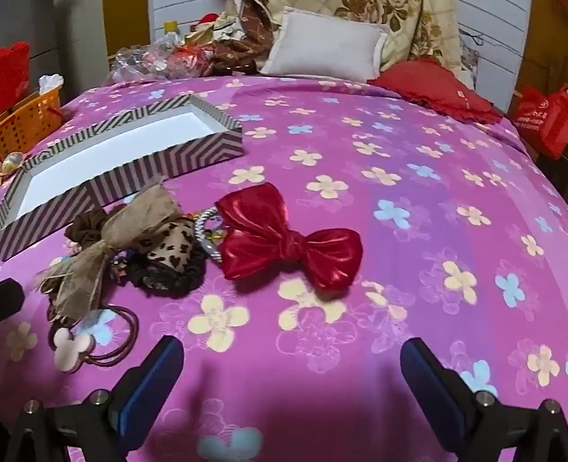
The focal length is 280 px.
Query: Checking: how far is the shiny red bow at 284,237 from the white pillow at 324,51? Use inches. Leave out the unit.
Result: 36.7
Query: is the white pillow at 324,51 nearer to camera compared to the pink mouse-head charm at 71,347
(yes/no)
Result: no
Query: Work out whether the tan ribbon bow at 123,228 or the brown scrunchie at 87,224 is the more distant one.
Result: brown scrunchie
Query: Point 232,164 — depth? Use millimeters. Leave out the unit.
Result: 306
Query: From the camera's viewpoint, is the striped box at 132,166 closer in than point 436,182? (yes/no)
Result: yes
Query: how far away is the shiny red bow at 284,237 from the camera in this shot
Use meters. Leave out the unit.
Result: 0.183
